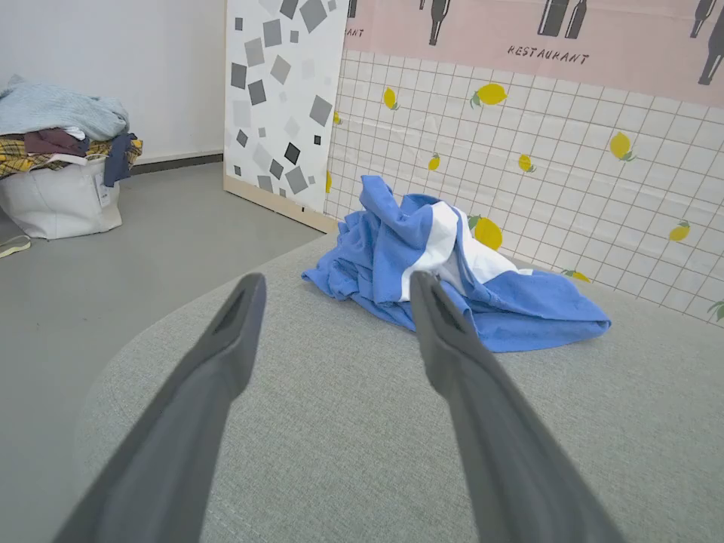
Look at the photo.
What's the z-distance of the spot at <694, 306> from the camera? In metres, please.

around 0.91 m

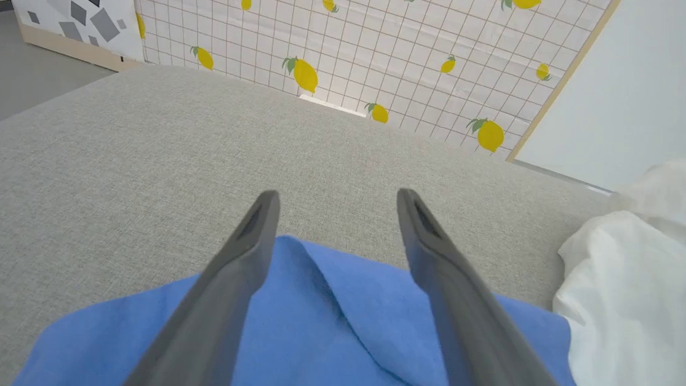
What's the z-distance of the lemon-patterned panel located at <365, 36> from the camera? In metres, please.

around 0.82 m

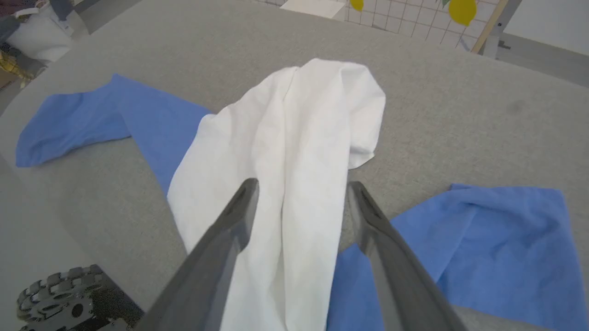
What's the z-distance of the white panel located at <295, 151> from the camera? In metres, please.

around 0.19 m

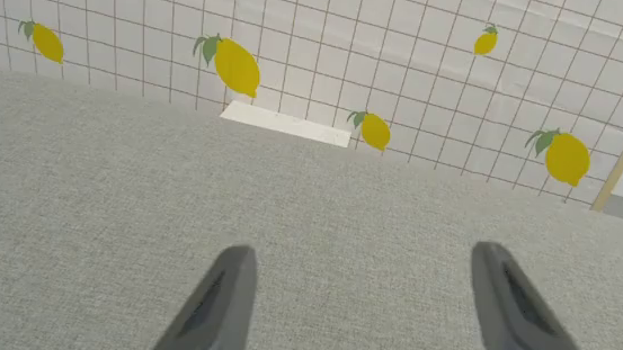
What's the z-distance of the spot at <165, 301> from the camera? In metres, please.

around 0.28 m

